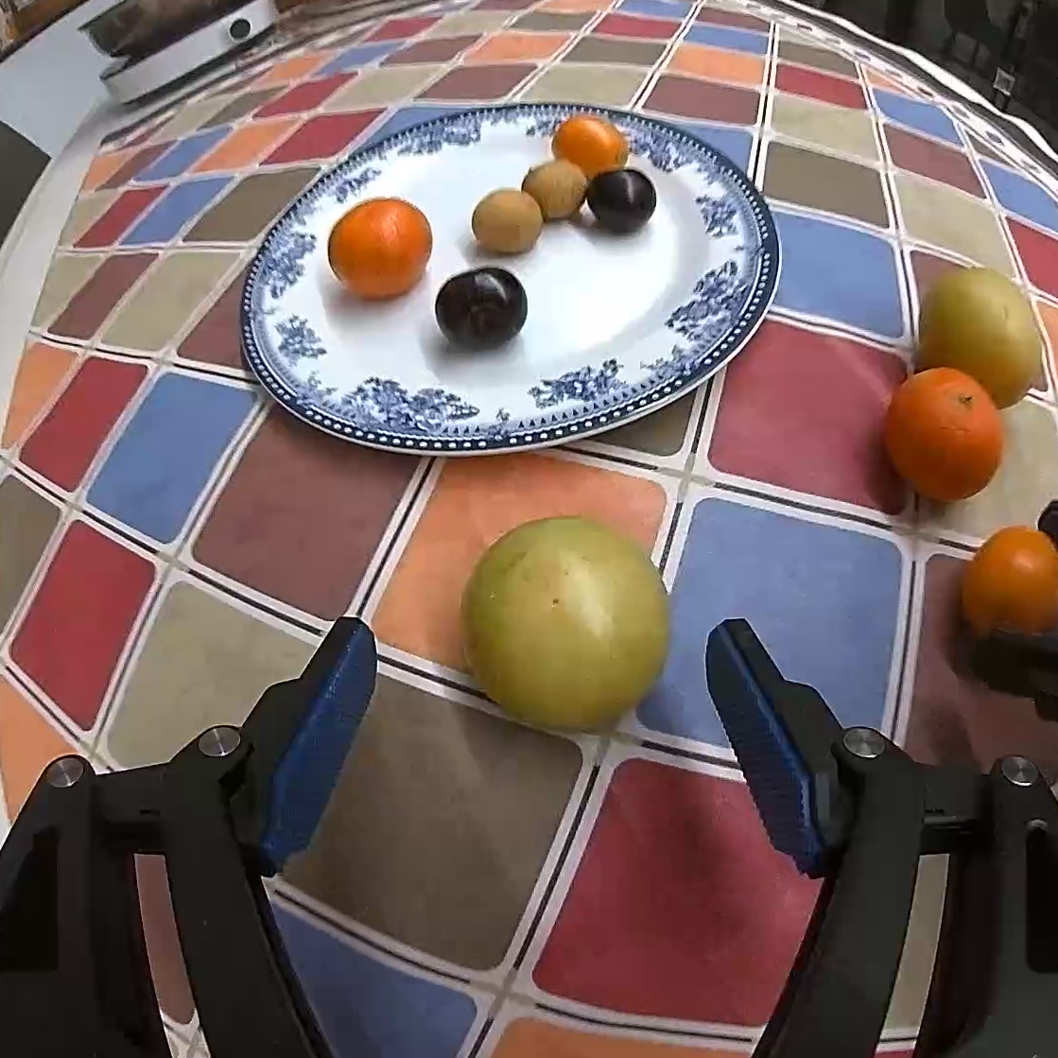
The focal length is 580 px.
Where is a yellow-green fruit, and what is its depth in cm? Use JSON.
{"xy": [564, 623], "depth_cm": 11.0}
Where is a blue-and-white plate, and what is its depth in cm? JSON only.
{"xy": [624, 394], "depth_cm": 16.8}
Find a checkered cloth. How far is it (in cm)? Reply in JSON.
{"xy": [794, 574], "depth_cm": 15.0}
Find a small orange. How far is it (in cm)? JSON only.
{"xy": [1012, 579], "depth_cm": 11.4}
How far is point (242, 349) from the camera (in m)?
0.21
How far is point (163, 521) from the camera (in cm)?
17.7
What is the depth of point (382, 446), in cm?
16.6
